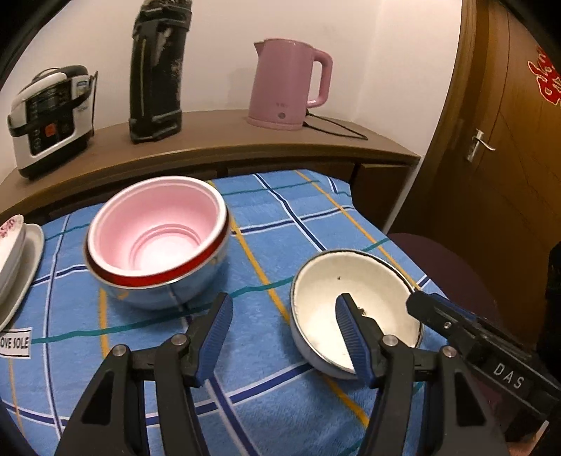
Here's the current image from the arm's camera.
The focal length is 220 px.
Prompt: how far apart the point at 287,416 and the point at 236,119
1. 0.28 meters
2. 1.25 meters
3. 0.59 meters
4. 2.63 meters
Response: 3. 0.59 meters

Prompt: Camera distance of the point at 398,245?
1. 0.92 meters
2. 1.67 meters
3. 0.51 meters
4. 3.03 meters
Response: 3. 0.51 meters

Prompt: Using depth, how far is the point at 275,236 from the point at 398,245?
1. 0.41 meters
2. 0.84 meters
Response: 1. 0.41 meters

Prompt: Depth to the point at 287,416, please.
1. 0.11 meters
2. 0.49 meters
3. 0.23 meters
Response: 1. 0.11 meters

Prompt: The point at 236,119 closer than the point at 133,104?
1. Yes
2. No
Response: 2. No

Prompt: Tell me the distance between the point at 133,104 and the point at 124,159.
1. 0.12 meters
2. 0.26 meters
Response: 1. 0.12 meters

